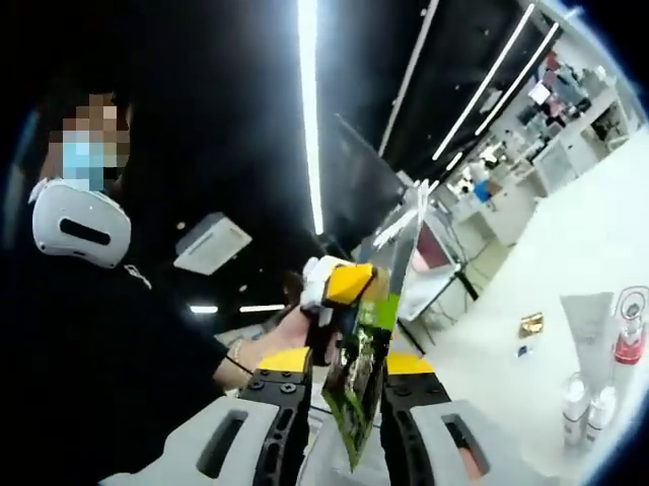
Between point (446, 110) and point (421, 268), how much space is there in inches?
163.83

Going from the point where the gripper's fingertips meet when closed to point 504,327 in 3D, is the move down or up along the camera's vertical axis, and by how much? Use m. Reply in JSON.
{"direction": "down", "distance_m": 0.124}

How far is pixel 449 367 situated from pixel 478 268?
282.2cm

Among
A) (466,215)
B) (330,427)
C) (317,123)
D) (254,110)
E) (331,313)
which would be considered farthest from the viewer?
(466,215)

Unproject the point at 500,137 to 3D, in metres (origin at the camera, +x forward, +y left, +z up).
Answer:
(3.222, -3.677, 2.565)

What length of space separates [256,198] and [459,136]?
488.0cm

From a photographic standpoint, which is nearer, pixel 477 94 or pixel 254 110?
pixel 254 110

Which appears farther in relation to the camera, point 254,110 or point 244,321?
point 244,321

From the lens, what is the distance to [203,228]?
2269 mm

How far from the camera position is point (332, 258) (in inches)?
11.59

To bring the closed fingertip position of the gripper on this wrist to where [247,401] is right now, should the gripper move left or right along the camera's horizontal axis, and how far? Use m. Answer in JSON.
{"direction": "left", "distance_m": 0.043}

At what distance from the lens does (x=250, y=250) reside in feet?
11.822

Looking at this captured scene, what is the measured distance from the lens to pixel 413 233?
111 mm

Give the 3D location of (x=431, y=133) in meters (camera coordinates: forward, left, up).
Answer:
(3.749, -2.031, 2.533)

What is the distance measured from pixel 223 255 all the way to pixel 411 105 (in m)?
3.773

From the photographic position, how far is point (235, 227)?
2569mm

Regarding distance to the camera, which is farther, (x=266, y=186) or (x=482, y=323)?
(x=266, y=186)

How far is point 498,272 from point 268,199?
287.0cm

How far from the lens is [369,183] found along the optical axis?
0.705 m

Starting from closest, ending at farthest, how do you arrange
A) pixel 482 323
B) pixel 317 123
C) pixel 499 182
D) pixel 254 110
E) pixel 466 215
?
pixel 482 323 → pixel 254 110 → pixel 317 123 → pixel 499 182 → pixel 466 215

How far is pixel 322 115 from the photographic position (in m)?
2.186

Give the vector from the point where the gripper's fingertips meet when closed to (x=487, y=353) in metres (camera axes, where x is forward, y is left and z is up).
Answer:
(0.214, -0.318, -0.170)

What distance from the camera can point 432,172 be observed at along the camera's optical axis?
4.953 meters

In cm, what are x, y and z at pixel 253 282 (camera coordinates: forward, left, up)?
(457.8, 190.2, -72.7)

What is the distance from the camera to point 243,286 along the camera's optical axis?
4433 mm

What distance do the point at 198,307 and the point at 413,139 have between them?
5.747 m

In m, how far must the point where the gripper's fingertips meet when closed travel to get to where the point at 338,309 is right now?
0.062
